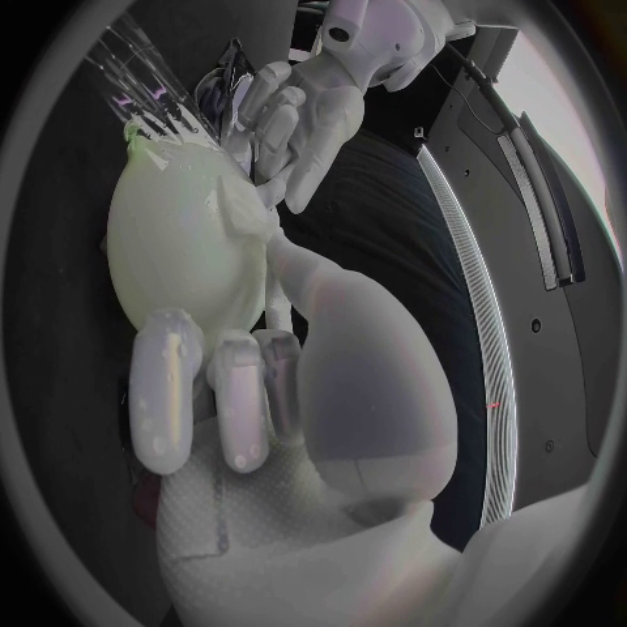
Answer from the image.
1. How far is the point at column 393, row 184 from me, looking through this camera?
about 131.0 centimetres
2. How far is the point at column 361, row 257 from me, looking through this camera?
about 90.2 centimetres
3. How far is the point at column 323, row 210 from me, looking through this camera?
about 94.2 centimetres
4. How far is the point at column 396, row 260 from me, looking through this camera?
about 97.5 centimetres
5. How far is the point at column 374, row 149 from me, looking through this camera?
about 150.0 centimetres
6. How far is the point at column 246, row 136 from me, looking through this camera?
about 27.7 centimetres
